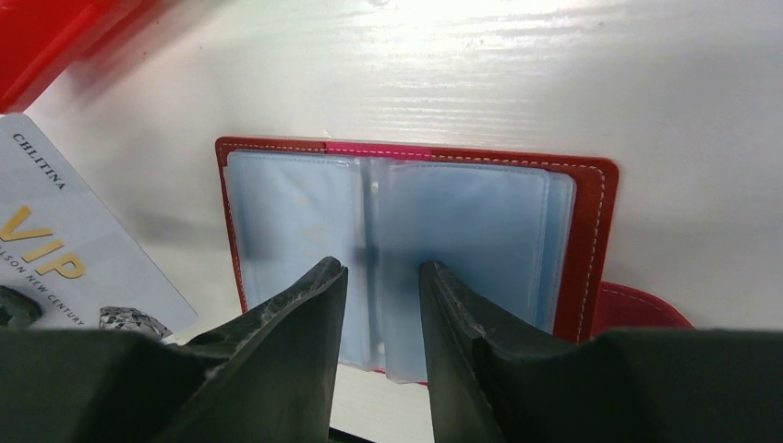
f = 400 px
The card located at column 77, row 267 is positioned to the gripper's left.
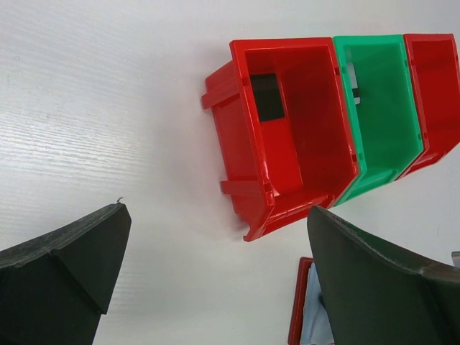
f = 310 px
The green bin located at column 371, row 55 is positioned to the gripper's right.
